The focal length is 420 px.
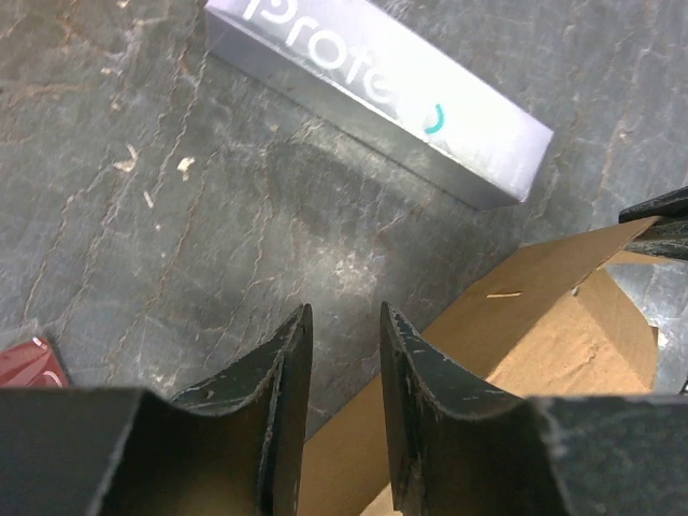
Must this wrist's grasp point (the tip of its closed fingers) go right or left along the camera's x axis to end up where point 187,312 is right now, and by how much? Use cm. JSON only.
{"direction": "left", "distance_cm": 7.4}

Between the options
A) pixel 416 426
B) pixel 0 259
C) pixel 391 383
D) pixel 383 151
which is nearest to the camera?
pixel 416 426

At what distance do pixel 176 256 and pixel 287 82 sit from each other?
0.095 meters

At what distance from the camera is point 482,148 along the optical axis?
0.202 meters

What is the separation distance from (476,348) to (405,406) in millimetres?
99

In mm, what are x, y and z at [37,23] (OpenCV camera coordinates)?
(-132, -100, 177)

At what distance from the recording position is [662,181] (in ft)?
0.966

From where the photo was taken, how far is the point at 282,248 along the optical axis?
0.689ft

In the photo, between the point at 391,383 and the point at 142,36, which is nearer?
the point at 391,383

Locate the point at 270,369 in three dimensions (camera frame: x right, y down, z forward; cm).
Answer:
(-1.7, 2.3, 8.8)

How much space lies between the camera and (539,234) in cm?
26.0

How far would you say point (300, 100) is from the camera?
0.207 meters

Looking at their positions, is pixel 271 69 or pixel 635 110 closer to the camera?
pixel 271 69

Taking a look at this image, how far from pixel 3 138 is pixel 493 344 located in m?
0.216

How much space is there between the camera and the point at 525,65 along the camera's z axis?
0.842 ft

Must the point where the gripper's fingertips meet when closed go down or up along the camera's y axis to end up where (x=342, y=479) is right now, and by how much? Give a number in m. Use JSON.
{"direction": "down", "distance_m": 0.063}

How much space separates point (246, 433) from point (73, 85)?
0.193m

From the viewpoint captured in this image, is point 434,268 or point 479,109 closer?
point 479,109

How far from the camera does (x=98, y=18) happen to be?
0.603 ft

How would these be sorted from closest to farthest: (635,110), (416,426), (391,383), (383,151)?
(416,426) < (391,383) < (383,151) < (635,110)

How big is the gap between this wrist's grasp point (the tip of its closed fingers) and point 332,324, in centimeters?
7.1

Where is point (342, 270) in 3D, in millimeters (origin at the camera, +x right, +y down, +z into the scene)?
(-4, 6, 220)

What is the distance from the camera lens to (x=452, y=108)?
19.6 centimetres

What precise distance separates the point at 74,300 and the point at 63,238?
27 millimetres

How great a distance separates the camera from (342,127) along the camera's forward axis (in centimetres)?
21.5

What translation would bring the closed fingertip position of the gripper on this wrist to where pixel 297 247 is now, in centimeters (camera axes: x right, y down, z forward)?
(-2.4, -2.5, 6.3)

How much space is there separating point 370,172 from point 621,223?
0.122 metres
